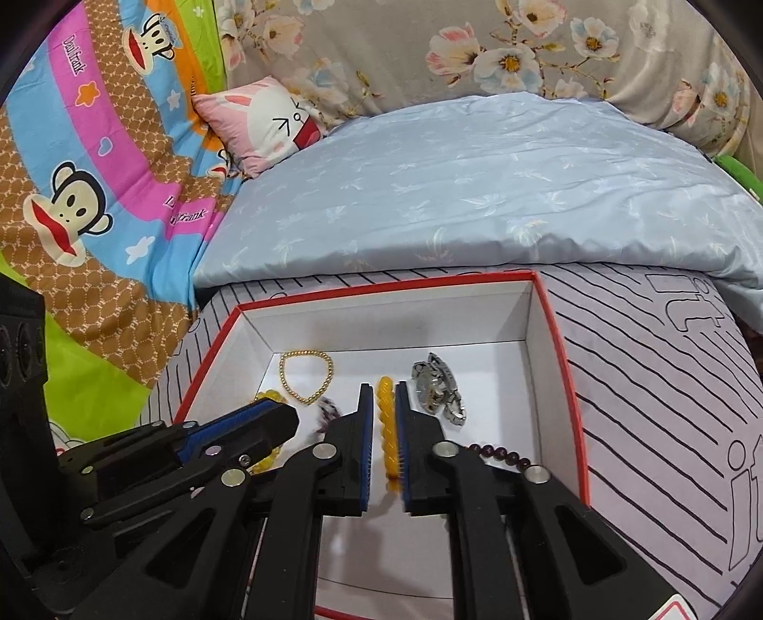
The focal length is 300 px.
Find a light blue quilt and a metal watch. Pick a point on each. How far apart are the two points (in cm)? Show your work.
Light blue quilt: at (523, 177), depth ~ 31.9 cm
Metal watch: at (435, 382), depth ~ 18.5 cm
Difference in the image plane ~ 26.9 cm
Depth difference = 31.9 - 18.5 = 13.4 cm
Distance = sqrt(difference in the image plane**2 + depth difference**2) = sqrt(26.9**2 + 13.4**2) = 30.1 cm
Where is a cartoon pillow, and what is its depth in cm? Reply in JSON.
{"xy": [261, 121], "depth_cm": 66.2}
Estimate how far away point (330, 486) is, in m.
0.070
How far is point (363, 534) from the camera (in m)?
0.141
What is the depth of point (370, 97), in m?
0.787
